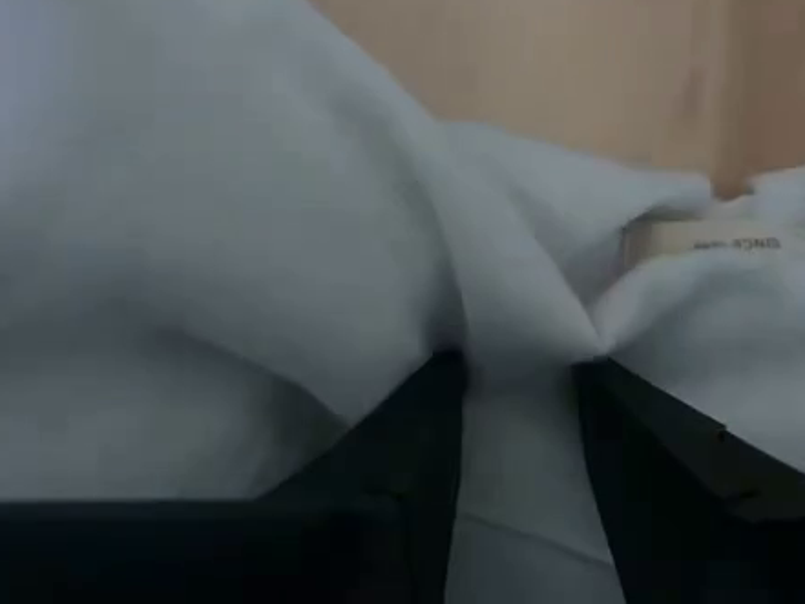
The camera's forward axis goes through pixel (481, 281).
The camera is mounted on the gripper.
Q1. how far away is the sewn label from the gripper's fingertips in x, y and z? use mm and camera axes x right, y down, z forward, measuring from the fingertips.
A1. (21, -27, -5)

